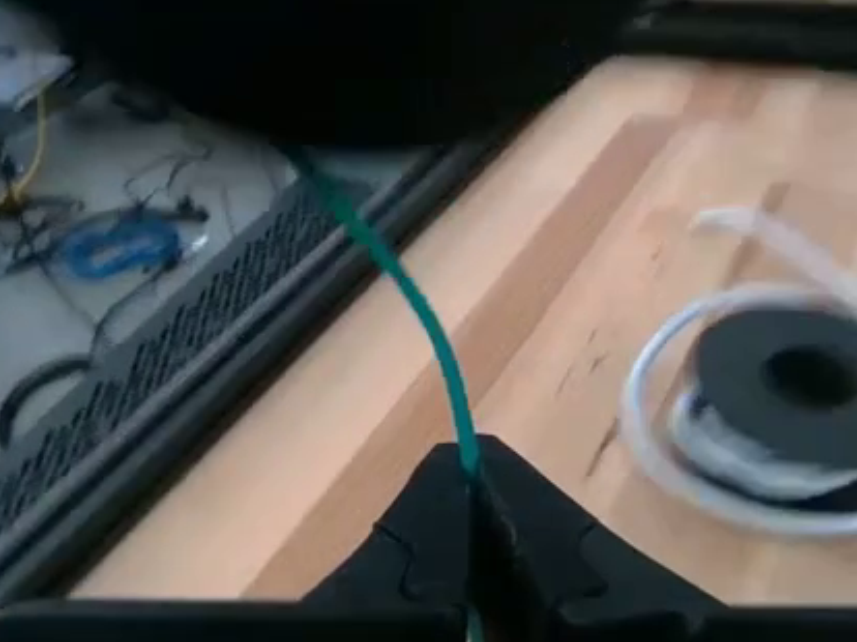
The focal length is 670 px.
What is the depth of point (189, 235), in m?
1.80
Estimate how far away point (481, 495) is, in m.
0.08
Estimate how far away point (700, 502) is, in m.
0.21
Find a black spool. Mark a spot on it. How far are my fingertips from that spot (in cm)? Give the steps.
Where the fingertips would meet: pixel (469, 475), depth: about 11.0 cm
Black spool: pixel (812, 384), depth: about 20.1 cm
Ahead = object depth - fingertip depth = 20.1 - 11.0 = 9.1 cm
Right of the fingertips: about 11.3 cm
Down from the fingertips: about -1.1 cm
Distance = sqrt(ahead^2 + right^2 + down^2) = sqrt(9.1^2 + 11.3^2 + (-1.1)^2) = 14.6 cm
